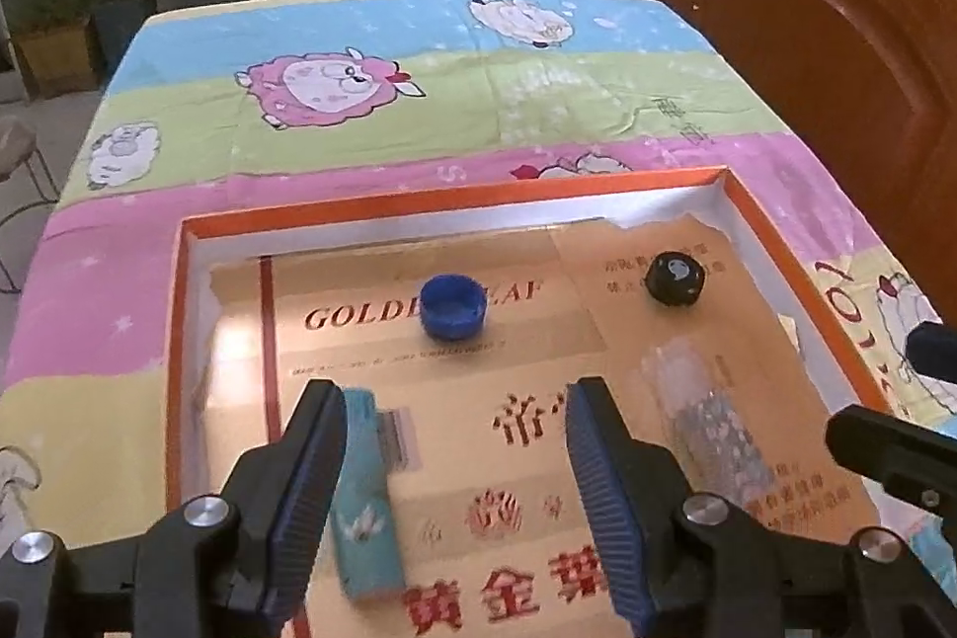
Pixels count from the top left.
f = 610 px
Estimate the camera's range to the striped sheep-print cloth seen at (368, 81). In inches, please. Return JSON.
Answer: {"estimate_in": 16.8}
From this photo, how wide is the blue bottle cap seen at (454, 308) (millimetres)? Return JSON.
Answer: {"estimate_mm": 31}
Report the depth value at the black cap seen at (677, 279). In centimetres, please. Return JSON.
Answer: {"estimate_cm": 28.9}
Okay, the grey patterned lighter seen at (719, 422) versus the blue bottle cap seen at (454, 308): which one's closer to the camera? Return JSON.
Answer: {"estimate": "grey patterned lighter"}
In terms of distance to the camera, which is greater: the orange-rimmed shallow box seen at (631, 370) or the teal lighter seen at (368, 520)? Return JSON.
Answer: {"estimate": "orange-rimmed shallow box"}
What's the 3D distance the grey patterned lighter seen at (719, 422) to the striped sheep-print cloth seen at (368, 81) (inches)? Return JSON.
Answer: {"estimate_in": 12.9}
